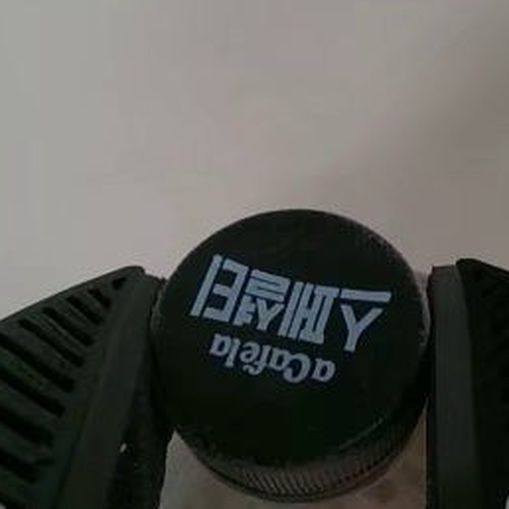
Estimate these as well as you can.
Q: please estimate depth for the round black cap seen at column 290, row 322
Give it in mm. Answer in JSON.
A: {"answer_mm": 111}
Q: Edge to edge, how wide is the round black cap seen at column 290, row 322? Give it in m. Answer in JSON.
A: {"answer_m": 0.038}
